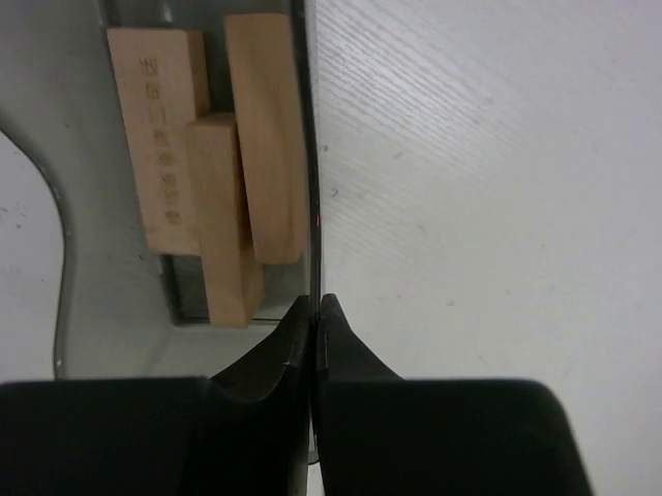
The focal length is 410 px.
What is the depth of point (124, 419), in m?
0.03
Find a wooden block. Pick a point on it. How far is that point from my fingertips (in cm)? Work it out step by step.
Where the fingertips would meet: at (318, 303), depth ≈ 14.9 cm
Wooden block: at (159, 67), depth ≈ 11.9 cm
Ahead = object depth − fingertip depth = 11.9 − 14.9 = -3.0 cm
Right of the fingertips ≈ -4.6 cm
Down from the fingertips ≈ -7.3 cm
Total distance = √(ahead² + right² + down²) = √((-3.0)² + (-4.6)² + (-7.3)²) = 9.1 cm
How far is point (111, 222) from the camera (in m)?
0.16
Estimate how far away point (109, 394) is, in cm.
3.3
